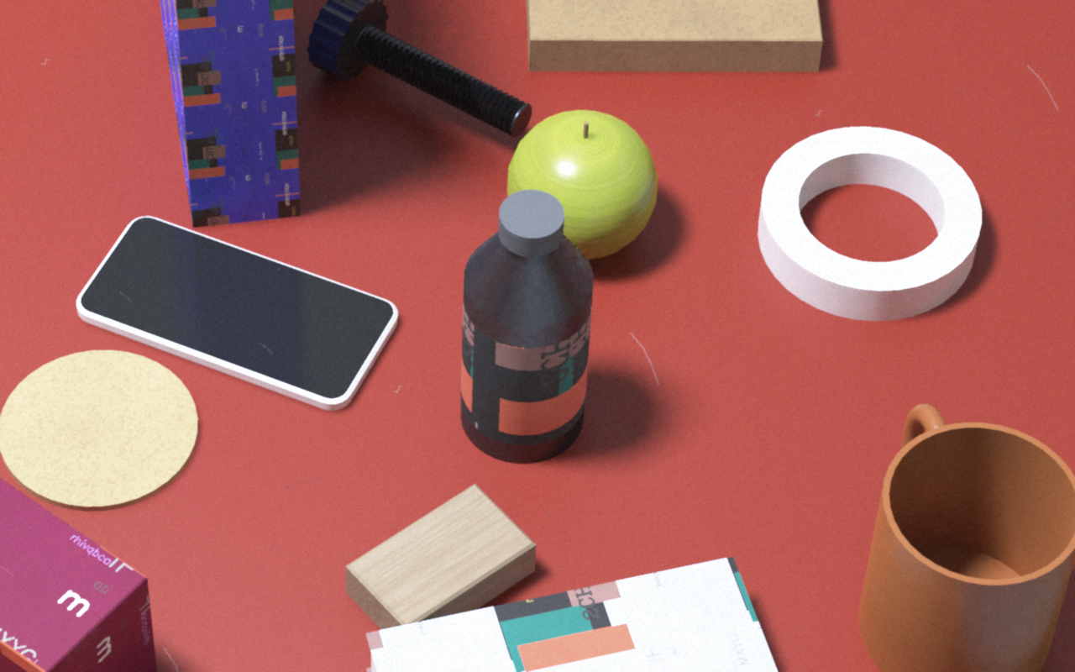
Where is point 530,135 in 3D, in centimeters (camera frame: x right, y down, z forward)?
(-0.4, -10.1, 161.3)

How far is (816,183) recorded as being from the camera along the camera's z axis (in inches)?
65.57

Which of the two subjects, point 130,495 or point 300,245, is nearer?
point 130,495

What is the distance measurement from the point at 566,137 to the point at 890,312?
0.187m

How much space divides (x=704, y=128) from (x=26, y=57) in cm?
36.7

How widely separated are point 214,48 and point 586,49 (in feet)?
0.811

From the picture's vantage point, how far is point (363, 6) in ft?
5.532

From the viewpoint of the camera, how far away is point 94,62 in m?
1.718

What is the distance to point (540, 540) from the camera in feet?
5.004

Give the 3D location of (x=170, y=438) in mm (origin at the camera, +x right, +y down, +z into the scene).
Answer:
(-179, 50, 1552)

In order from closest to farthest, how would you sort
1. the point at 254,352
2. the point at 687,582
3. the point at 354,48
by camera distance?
the point at 687,582 < the point at 254,352 < the point at 354,48

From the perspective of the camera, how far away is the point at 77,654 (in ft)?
4.571

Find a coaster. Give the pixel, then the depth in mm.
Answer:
(98, 430), 1553 mm

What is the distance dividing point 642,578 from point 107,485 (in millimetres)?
265

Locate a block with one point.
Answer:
[442,564]

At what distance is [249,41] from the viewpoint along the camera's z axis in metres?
1.548

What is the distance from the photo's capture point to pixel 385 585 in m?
1.476

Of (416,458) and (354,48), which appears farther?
(354,48)

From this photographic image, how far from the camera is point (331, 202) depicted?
1659 mm
